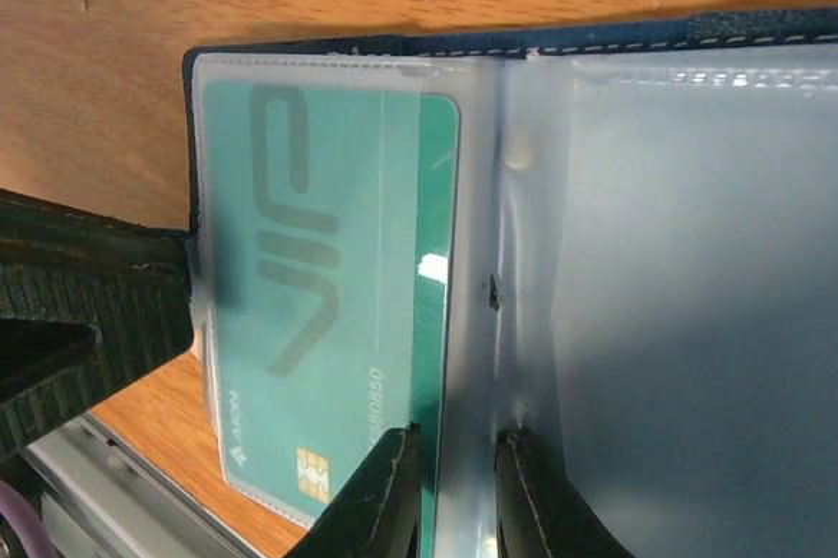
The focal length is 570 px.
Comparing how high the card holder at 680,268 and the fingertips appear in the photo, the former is higher.
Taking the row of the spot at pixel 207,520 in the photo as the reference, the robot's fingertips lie above it.
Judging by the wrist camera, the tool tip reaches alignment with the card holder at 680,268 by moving up.
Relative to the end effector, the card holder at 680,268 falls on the right.
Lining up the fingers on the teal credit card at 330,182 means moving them 0.8 inches to the left and 1.7 inches up.
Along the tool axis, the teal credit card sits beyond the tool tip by 0.6 inches.
